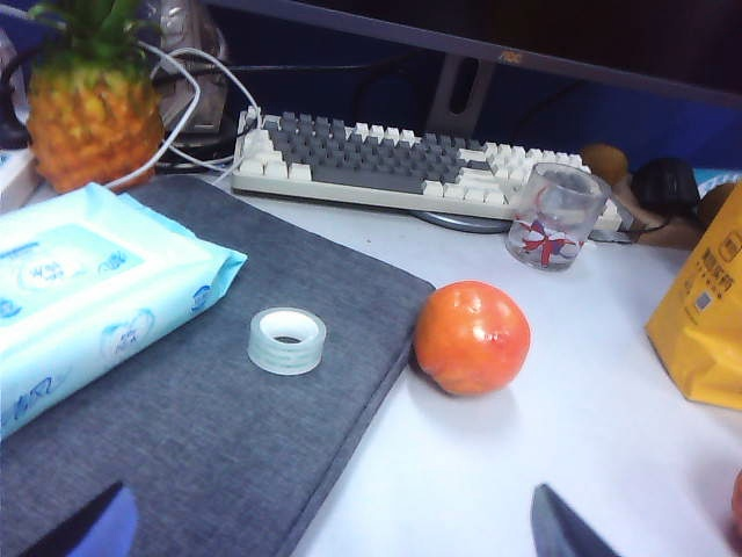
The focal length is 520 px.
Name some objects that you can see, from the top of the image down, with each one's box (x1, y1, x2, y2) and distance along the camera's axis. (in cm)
1. pineapple: [27, 0, 163, 193]; 41.7 cm
2. black computer monitor: [210, 0, 742, 135]; 56.1 cm
3. white and gray keyboard: [232, 113, 621, 231]; 56.1 cm
4. black computer mouse: [631, 158, 700, 216]; 67.1 cm
5. clear glass cup: [505, 162, 610, 270]; 51.5 cm
6. dark gray mat: [0, 176, 432, 556]; 26.5 cm
7. yellow bag: [646, 182, 742, 410]; 41.3 cm
8. light blue wipes pack: [0, 185, 247, 439]; 29.4 cm
9. red tomato: [414, 281, 531, 395]; 32.6 cm
10. clear tape roll: [248, 308, 327, 375]; 32.8 cm

